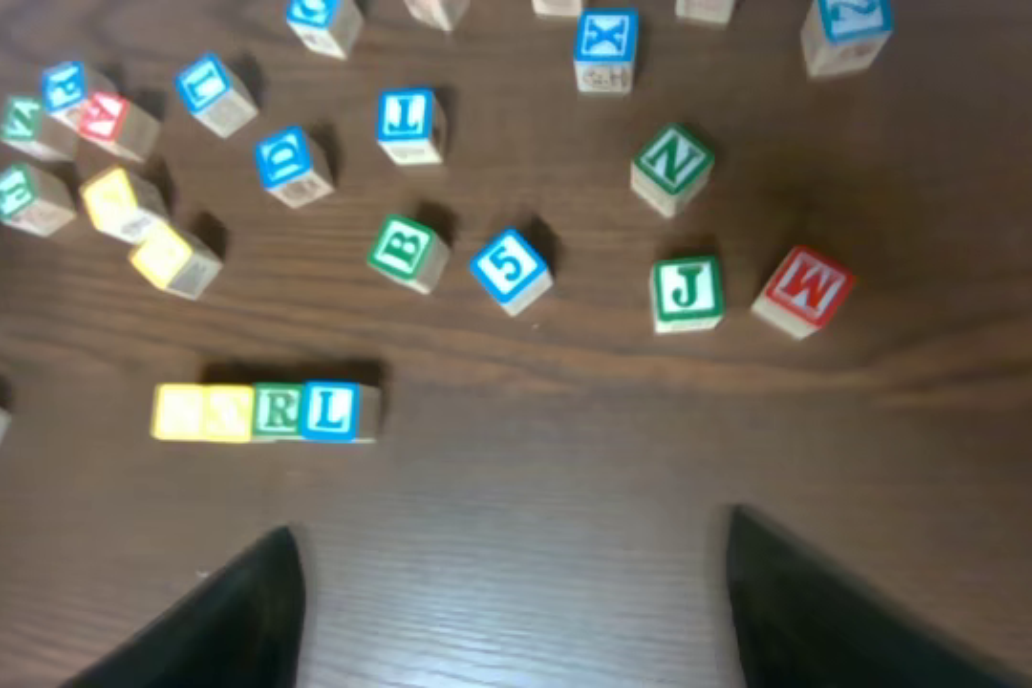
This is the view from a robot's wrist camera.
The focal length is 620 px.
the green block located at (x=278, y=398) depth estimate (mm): 330
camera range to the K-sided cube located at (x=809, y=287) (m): 0.284
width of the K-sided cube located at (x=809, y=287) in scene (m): 0.031
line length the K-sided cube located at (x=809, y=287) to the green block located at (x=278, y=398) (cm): 26.9
